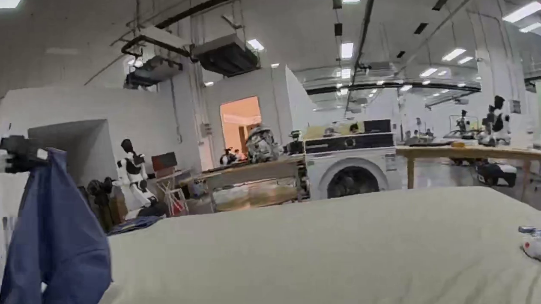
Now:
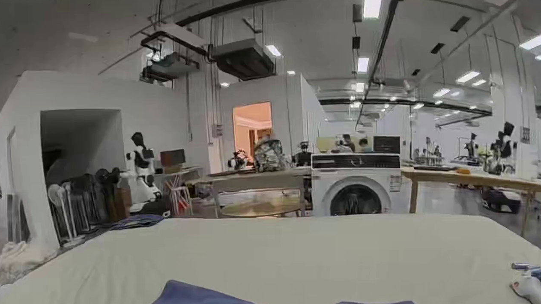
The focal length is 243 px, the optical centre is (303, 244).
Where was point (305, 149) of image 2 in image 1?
[296, 138]
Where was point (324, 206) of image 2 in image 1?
[321, 190]
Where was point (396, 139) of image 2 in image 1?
[386, 122]
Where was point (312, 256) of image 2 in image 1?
[313, 238]
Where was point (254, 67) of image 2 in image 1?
[238, 63]
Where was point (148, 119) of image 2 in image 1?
[136, 125]
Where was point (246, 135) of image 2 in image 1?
[236, 132]
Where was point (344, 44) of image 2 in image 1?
[326, 32]
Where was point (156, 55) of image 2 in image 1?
[138, 61]
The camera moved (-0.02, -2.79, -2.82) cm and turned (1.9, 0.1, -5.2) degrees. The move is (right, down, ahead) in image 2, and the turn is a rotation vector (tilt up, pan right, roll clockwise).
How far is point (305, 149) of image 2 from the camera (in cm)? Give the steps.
In image 1: (296, 138)
Lens distortion: too large to triangulate
Depth by eye ≈ 286.0 cm
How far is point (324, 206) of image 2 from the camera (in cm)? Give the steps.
In image 1: (321, 190)
Lens distortion: small
With the camera's turn undone = (321, 190) rotated by (-1.9, -0.1, 5.2) degrees = (325, 200)
Parallax in y = 200 - 206 = -6 px, too small to triangulate
Depth by eye ≈ 163.3 cm
